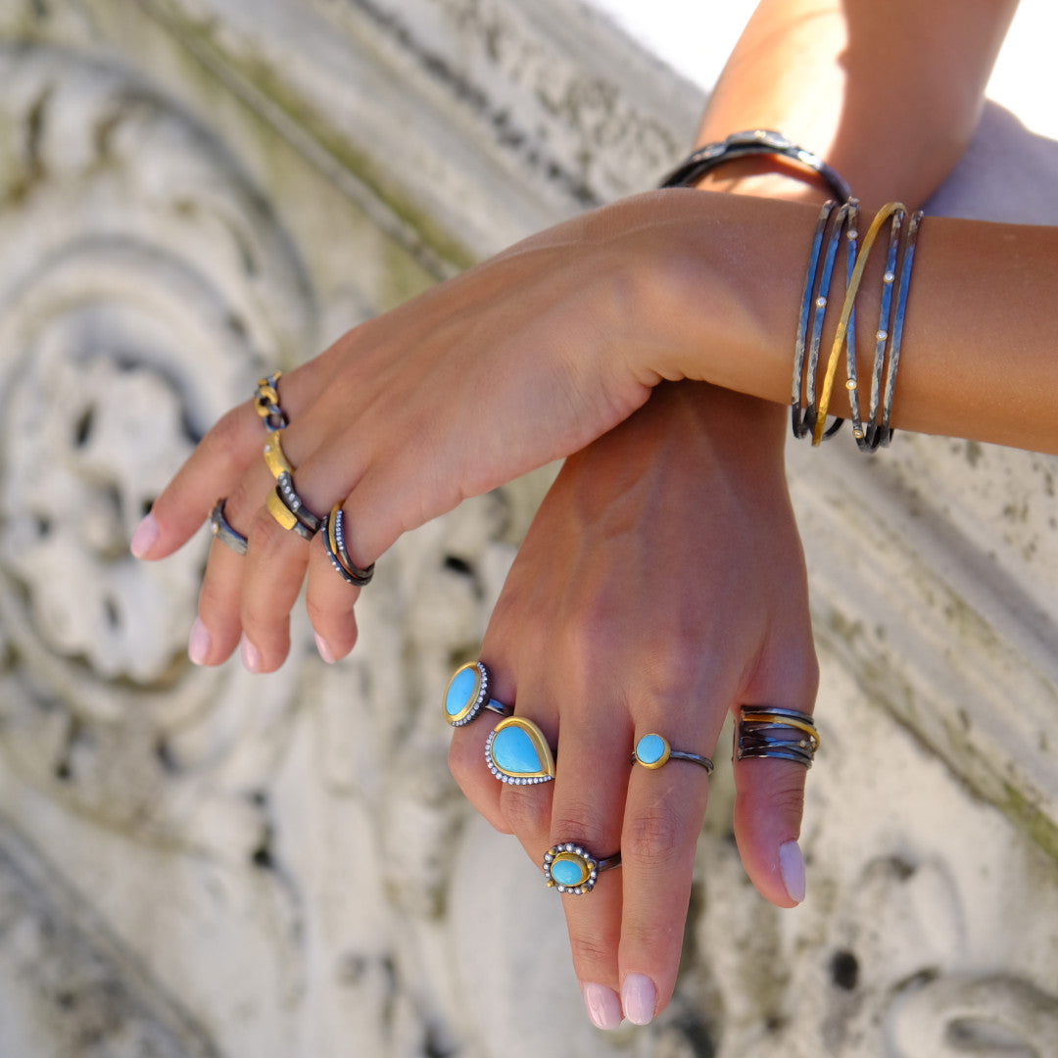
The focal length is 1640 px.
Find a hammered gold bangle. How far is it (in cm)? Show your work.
Position in the image: (847, 308)
Endpoints: (811, 441), (888, 202)
Size in the image = √((888 − 811)² + (441 − 202)²) = 251 px
Real size ≈ 6.5 cm
Depth = focal length × real size / size in the image = 1640 × 6.5 / 251 = 42.5 cm
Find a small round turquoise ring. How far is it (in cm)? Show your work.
Position in the image: (664, 753)
Endpoints: (636, 748), (712, 763)
Size in the image = √((712 − 636)² + (763 − 748)²) = 77 px
Real size ≈ 2.0 cm
Depth = focal length × real size / size in the image = 1640 × 2.0 / 77 = 42.6 cm
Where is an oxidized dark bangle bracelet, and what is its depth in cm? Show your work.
Position in the image: (748, 150)
Endpoints: (685, 159), (847, 184)
Size in the image = √((847 − 685)² + (184 − 159)²) = 164 px
Real size ≈ 5.2 cm
Depth = focal length × real size / size in the image = 1640 × 5.2 / 164 = 52.0 cm
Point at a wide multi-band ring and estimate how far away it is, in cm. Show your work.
Position in the image: (776, 735)
Endpoints: (737, 729), (818, 741)
Size in the image = √((818 − 737)² + (741 − 729)²) = 82 px
Real size ≈ 2.2 cm
Depth = focal length × real size / size in the image = 1640 × 2.2 / 82 = 44.0 cm
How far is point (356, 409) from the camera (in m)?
0.494
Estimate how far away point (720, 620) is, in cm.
43.7
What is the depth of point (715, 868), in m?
0.618
